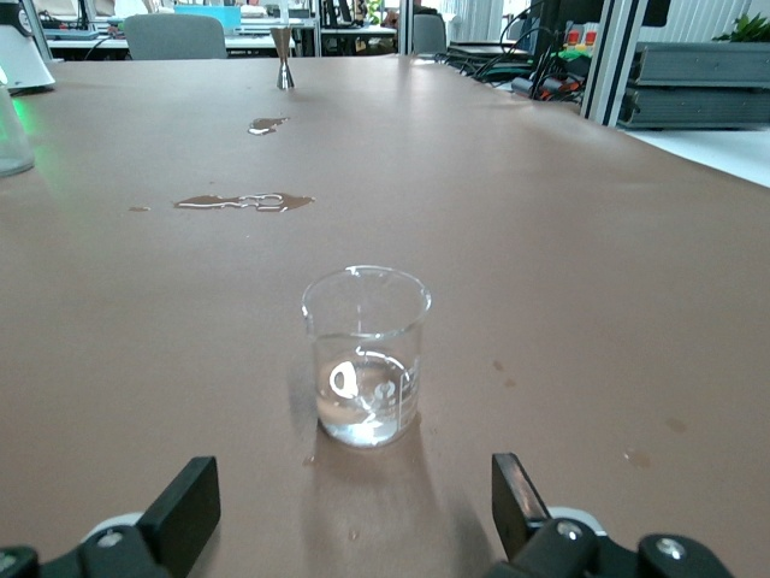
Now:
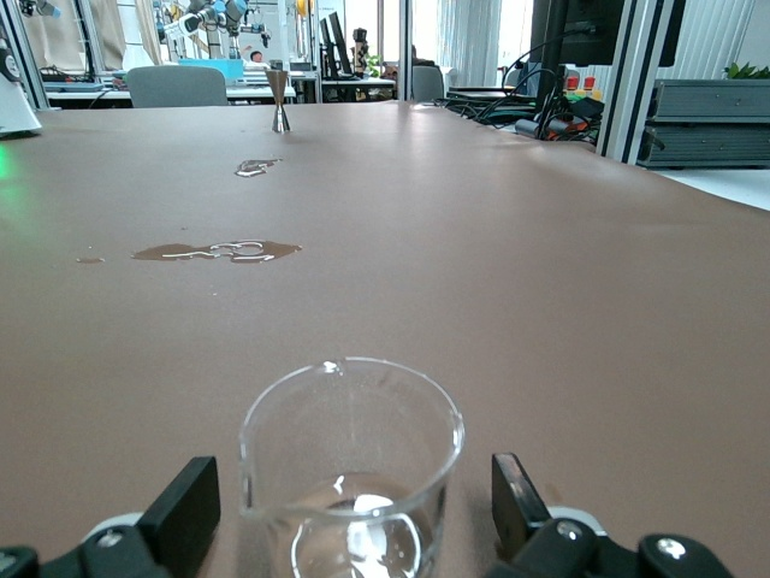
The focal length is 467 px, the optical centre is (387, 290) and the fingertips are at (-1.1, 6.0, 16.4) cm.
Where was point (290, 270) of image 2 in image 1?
[307, 218]
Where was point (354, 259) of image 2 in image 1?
[359, 209]
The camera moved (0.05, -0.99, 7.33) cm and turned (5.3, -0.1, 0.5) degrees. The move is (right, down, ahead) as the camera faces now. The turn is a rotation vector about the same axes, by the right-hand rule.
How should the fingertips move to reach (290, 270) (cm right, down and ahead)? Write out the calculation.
Same point in image 1: (307, 218)
Lens distortion: small
Without the rotation = (307, 218) rotated by (-5.3, 0.1, -0.5) degrees = (308, 262)
Shift in x = 308 - 290 = 18 px
Pixels from centre = 308 - 387 = -79 px
Depth = (focal length × move right - pixels from centre × move ahead) / shift = (467 × 0.05 - (-79) × 7.33) / 18 = (23.35 - (-579.07)) / 18 = 602.42 / 18 = 33.5 cm
Right of the camera = (x - centre x) × depth / focal length = (290 - 387) × 33.5 / 467 = -7.0 cm
Down from the camera = (y - centre y) × depth / focal length = (270 - 290) × 33.5 / 467 = -1.4 cm
From the fingertips = (right, down, depth) - fingertips = (-7.0, -1.4, 33.5) - (-1.1, 6.0, 16.4) = (-5.9, -7.4, 17.1) cm
If I closed now, would that point be between the fingertips? no
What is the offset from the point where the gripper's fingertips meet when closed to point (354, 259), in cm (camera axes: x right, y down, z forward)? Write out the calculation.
Same point in image 1: (359, 209)
Lens distortion: small
Without the rotation = (359, 209) rotated by (-5.3, 0.1, -0.5) degrees = (360, 253)
Shift in x = 360 - 354 = 6 px, too small to triangulate
Estimated depth ≈ 34.8 cm
Right of the camera = (x - centre x) × depth / focal length = (354 - 387) × 34.8 / 467 = -2.5 cm
Down from the camera = (y - centre y) × depth / focal length = (259 - 290) × 34.8 / 467 = -2.3 cm
From the fingertips = (right, down, depth) - fingertips = (-2.5, -2.3, 34.8) - (-1.1, 6.0, 16.4) = (-1.4, -8.3, 18.4) cm
If I closed now, would that point be between the fingertips? no
